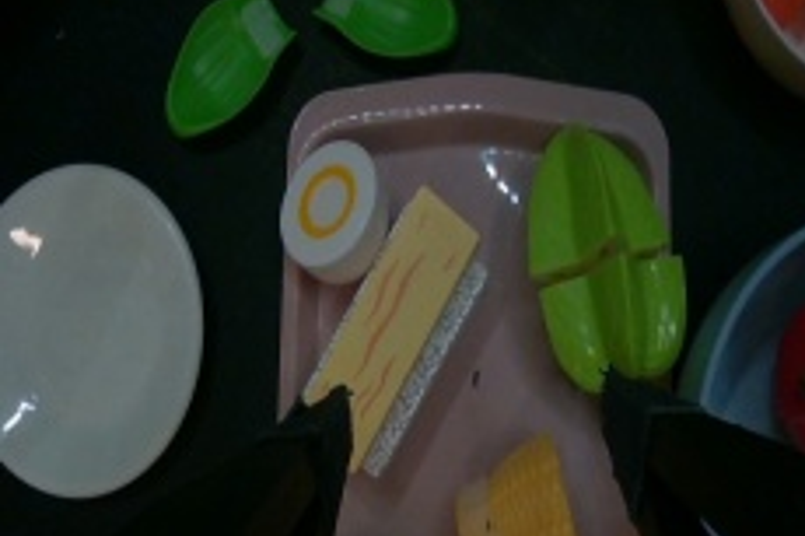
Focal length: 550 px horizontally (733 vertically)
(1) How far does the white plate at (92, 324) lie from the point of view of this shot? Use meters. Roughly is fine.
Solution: The camera is 0.24 meters from the white plate at (92, 324).
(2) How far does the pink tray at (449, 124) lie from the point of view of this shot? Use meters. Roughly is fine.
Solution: The camera is 0.23 meters from the pink tray at (449, 124).
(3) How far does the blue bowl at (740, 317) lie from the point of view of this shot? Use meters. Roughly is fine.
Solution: The camera is 0.19 meters from the blue bowl at (740, 317).
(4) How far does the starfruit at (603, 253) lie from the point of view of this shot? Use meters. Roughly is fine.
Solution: The camera is 0.19 meters from the starfruit at (603, 253).
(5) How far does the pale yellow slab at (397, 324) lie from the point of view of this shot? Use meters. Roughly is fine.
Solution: The camera is 0.21 meters from the pale yellow slab at (397, 324).
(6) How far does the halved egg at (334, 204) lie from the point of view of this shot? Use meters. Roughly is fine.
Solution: The camera is 0.21 meters from the halved egg at (334, 204).
